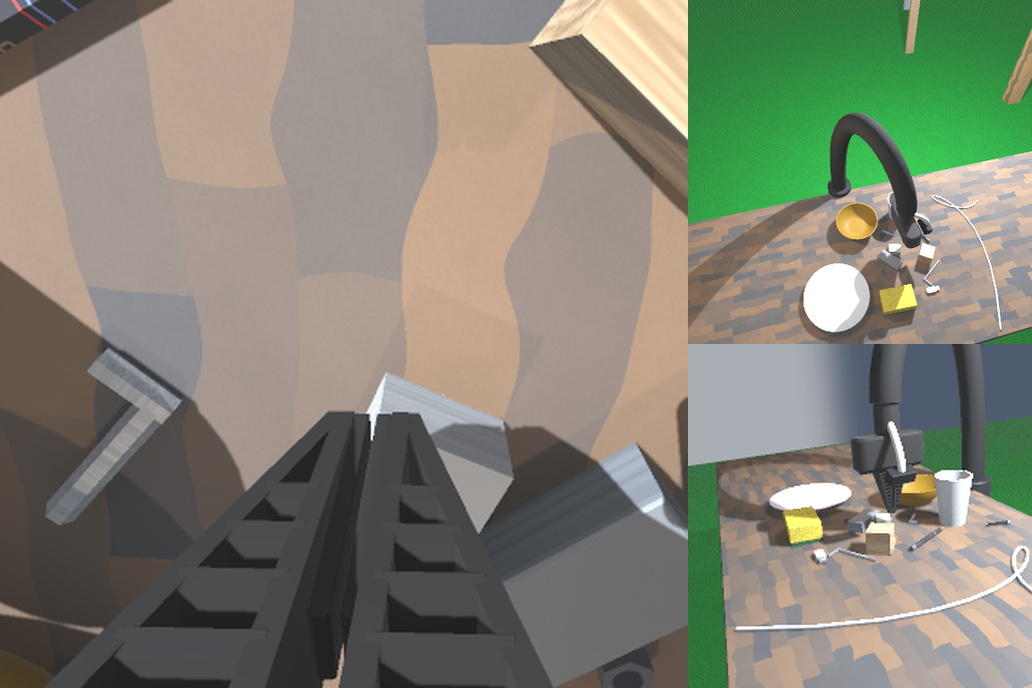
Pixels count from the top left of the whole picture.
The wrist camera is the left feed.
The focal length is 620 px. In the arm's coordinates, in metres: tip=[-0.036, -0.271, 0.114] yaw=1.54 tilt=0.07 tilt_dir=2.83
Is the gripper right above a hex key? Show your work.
Hex key: pixel (117, 437)
Where the gripper would land: (393, 331)
Error right in the picture ≈ -0.058 m
Error up in the picture ≈ -0.023 m
Picture right, in the arm's axes = (cos(yaw), sin(yaw)) = (cos(1.54), sin(1.54)) = (0.031, 1.000)
Picture up, in the arm's axes = (-sin(yaw), cos(yaw)) = (-1.000, 0.031)
Move = error right × picture right + error up × picture up = -0.058 × (0.031, 1.000) + (-0.023) × (-1.000, 0.031) = (0.021, -0.059) m
New position = tip + move = (-0.036, -0.271) + (0.021, -0.059) = (-0.015, -0.330) m
Length of the move = √(0.021² + (-0.059)²) = 0.063 m
Lined up (within 0.02 m)? 0.063 ≥ 0.02, so no
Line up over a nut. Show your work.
Nut: pixel (631, 677)
Where the gripper would land: (393, 331)
Error right in the picture ≈ 0.062 m
Error up in the picture ≈ -0.099 m
Picture right, in the arm's axes = (cos(yaw), sin(yaw)) = (cos(1.54), sin(1.54)) = (0.031, 1.000)
Picture up, in the arm's axes = (-sin(yaw), cos(yaw)) = (-1.000, 0.031)
Move = error right × picture right + error up × picture up = 0.062 × (0.031, 1.000) + (-0.099) × (-1.000, 0.031) = (0.101, 0.059) m
New position = tip + move = (-0.036, -0.271) + (0.101, 0.059) = (0.065, -0.212) m
Length of the move = √(0.101² + 0.059²) = 0.117 m
Lined up to begin with (within 0.02 m)? 0.117 ≥ 0.02, so no
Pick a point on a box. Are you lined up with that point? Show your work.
Box: pixel (604, 565)
Where the gripper would land: (393, 331)
Error right in the picture ≈ 0.044 m
Error up in the picture ≈ -0.043 m
Picture right, in the arm's axes = (cos(yaw), sin(yaw)) = (cos(1.54), sin(1.54)) = (0.031, 1.000)
Picture up, in the arm's axes = (-sin(yaw), cos(yaw)) = (-1.000, 0.031)
Move = error right × picture right + error up × picture up = 0.044 × (0.031, 1.000) + (-0.043) × (-1.000, 0.031) = (0.044, 0.043) m
New position = tip + move = (-0.036, -0.271) + (0.044, 0.043) = (0.008, -0.228) m
Length of the move = √(0.044² + 0.043²) = 0.062 m
Lined up (within 0.02 m)? 0.062 ≥ 0.02, so no
